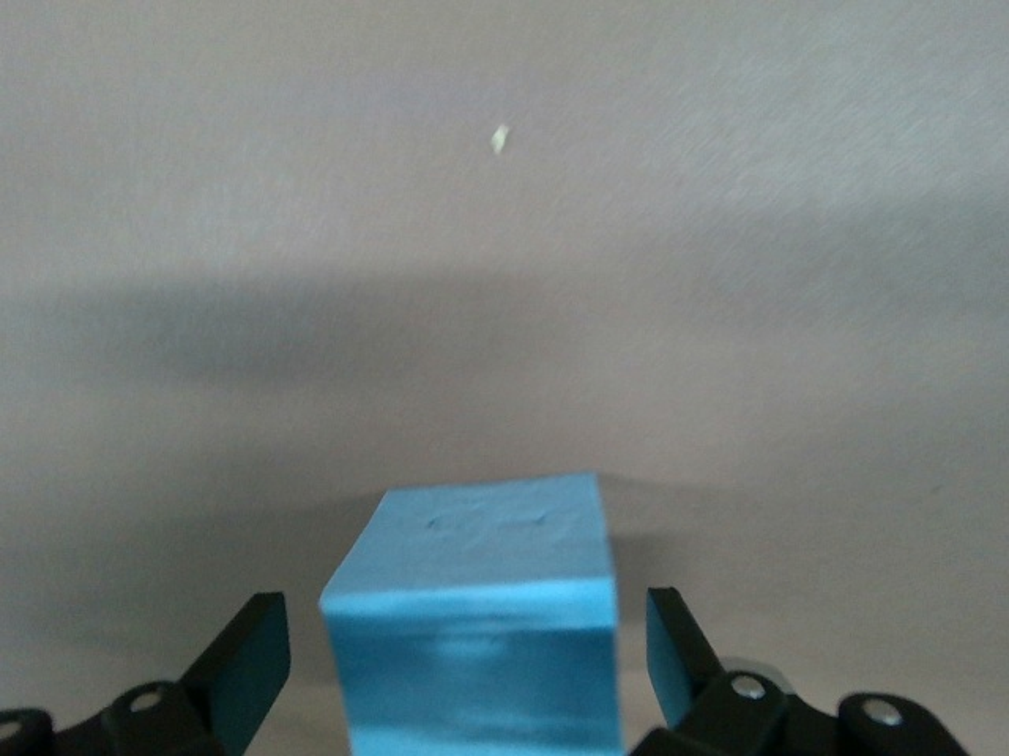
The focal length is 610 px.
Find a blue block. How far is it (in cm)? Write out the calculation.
Location: (467, 605)
Opposite edges: (329, 624), (616, 614)
Span in the image = sqrt((616 - 329)^2 + (624 - 614)^2) = 287 px
Physical span ≈ 5.9 cm
Distance from the camera = focal length * physical span / span in the image = 610 * 5.9 / 287 = 12.5 cm
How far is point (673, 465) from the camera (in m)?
0.18
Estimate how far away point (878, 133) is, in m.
0.15
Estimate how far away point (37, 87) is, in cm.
16.4
